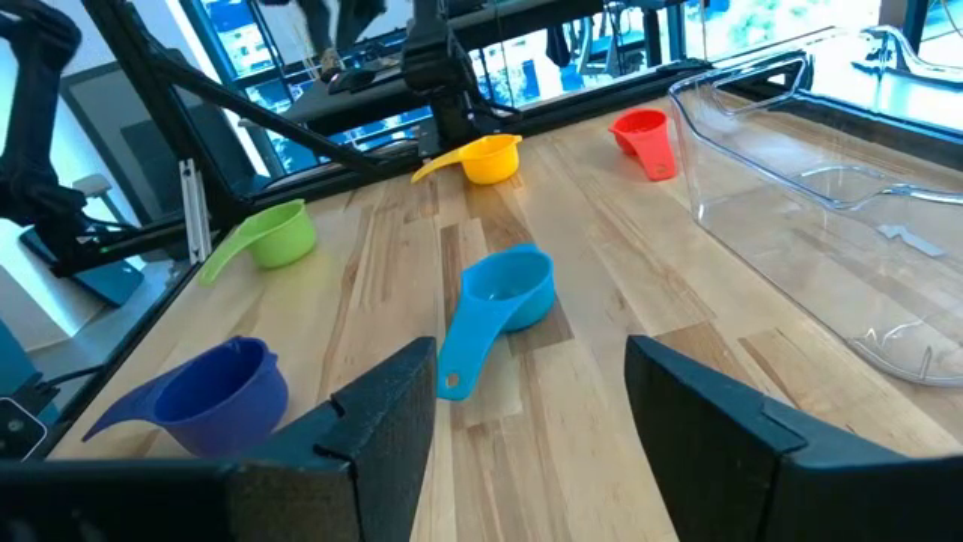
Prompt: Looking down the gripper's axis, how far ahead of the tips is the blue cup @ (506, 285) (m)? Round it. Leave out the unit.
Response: 0.25

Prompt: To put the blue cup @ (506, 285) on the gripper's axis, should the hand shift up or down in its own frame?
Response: down

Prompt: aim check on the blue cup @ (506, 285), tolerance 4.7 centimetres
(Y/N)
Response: N

